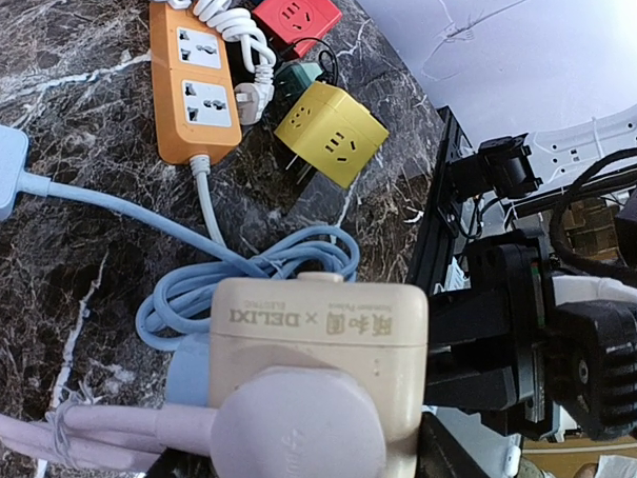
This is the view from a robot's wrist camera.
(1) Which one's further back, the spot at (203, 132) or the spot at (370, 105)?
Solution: The spot at (370, 105)
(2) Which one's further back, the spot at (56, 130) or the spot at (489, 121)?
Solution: The spot at (489, 121)
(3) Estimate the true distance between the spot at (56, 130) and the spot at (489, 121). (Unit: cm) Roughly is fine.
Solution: 74 centimetres
